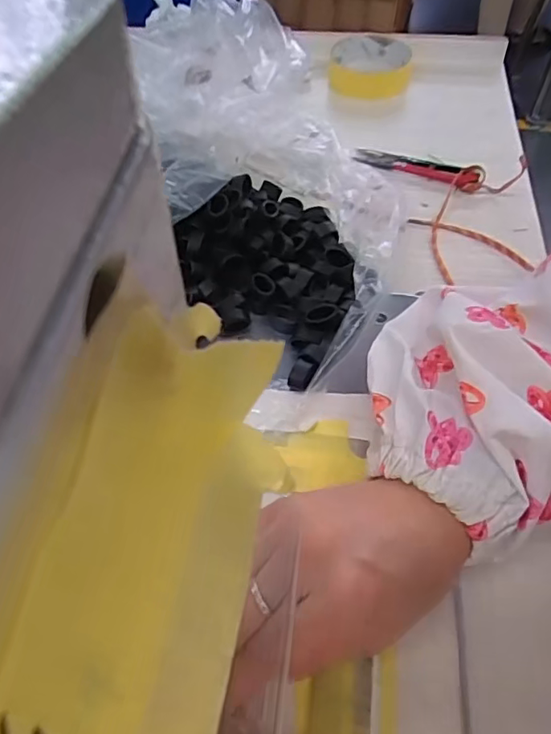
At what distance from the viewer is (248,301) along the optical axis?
0.364m

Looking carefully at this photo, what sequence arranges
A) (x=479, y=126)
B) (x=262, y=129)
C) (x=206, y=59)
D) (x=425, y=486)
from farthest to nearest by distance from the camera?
(x=479, y=126) → (x=262, y=129) → (x=206, y=59) → (x=425, y=486)

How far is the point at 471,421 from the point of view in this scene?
0.798 ft

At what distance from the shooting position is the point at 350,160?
47.9 cm

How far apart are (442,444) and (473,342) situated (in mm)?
55

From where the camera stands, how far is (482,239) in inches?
16.37

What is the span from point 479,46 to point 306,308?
413 mm

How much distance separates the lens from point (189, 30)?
341mm

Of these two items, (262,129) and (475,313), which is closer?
(475,313)

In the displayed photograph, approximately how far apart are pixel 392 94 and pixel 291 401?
383mm

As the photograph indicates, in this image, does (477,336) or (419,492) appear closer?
(419,492)

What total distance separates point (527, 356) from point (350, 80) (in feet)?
1.256

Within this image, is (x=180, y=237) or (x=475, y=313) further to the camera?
(x=180, y=237)

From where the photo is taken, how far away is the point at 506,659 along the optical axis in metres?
0.246

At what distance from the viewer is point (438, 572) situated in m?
0.224

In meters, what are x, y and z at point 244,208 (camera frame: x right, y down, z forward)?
(-0.021, -0.110, 0.387)

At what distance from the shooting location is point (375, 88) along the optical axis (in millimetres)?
540

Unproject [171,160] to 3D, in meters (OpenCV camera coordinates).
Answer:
(-0.070, -0.139, 0.374)

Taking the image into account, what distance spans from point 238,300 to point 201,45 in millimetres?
162

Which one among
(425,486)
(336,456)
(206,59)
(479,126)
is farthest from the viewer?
(479,126)

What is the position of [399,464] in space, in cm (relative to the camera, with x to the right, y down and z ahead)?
(5.5, 4.3, 24.9)

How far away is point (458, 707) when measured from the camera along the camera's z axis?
0.768ft

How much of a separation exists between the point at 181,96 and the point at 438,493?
293 millimetres
